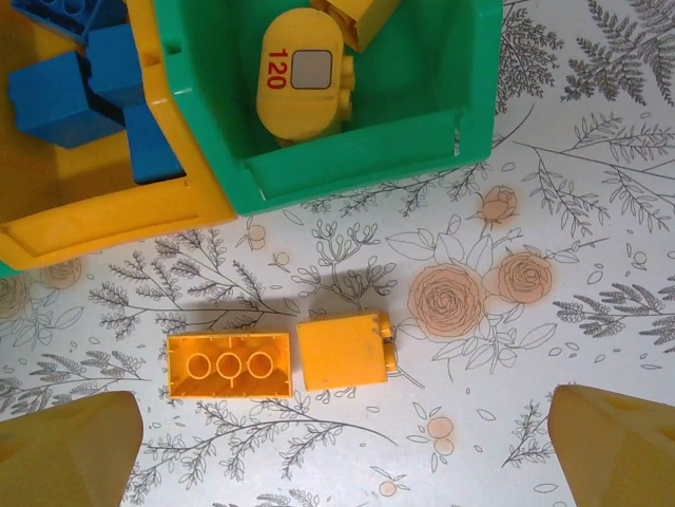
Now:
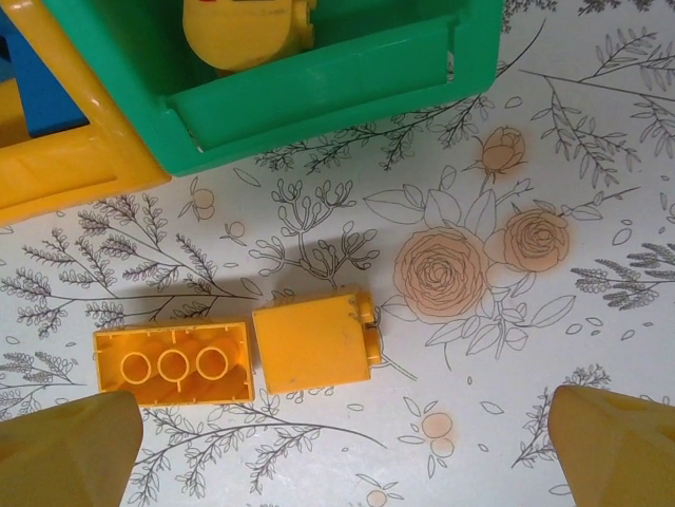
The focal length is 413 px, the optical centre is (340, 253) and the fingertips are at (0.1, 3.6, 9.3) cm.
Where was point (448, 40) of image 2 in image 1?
[455, 126]
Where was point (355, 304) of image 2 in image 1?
[378, 321]
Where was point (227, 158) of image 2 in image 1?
[283, 205]
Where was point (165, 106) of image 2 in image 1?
[243, 166]
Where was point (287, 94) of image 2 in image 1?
[333, 161]
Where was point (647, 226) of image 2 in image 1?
[615, 270]
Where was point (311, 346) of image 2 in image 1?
[341, 354]
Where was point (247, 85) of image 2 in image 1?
[305, 152]
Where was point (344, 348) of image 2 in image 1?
[367, 356]
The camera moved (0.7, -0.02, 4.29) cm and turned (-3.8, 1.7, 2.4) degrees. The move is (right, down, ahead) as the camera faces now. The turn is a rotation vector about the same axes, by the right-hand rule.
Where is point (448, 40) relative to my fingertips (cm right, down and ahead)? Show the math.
Match in image 1: (455, 126)
Lens distortion: small
Without the rotation = (455, 126) rotated by (3.8, -1.7, -2.4) degrees = (438, 92)
Parallax in y = 92 - 40 = 52 px
Pixels from centre = 92 - 253 = -161 px
Depth = (focal length * move down - pixels from centre * move ahead) / parallax = (413 * (-0.02) - (-161) * 4.29) / 52 = (-8.26 - (-690.69)) / 52 = 682.43 / 52 = 13.1 cm
Right of the camera = (x - centre x) * depth / focal length = (448 - 340) * 13.1 / 413 = 3.4 cm
Down from the camera = (y - centre y) * depth / focal length = (40 - 253) * 13.1 / 413 = -6.8 cm
Offset = (right, down, depth) - fingertips = (3.4, -6.8, 13.1) - (0.1, 3.6, 9.3) = (3.3, -10.4, 3.8) cm
Between the fingers? no
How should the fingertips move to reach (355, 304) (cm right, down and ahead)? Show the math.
Match in image 1: (378, 321)
Lens distortion: small, but the point shifts too little to triangulate reliably
Estimated depth ≈ 14.6 cm
Right of the camera = (x - centre x) * depth / focal length = (355 - 340) * 14.6 / 413 = 0.5 cm
Down from the camera = (y - centre y) * depth / focal length = (304 - 253) * 14.6 / 413 = 1.8 cm
Offset = (right, down, depth) - fingertips = (0.5, 1.8, 14.6) - (0.1, 3.6, 9.3) = (0.4, -1.8, 5.3) cm
Between the fingers? no
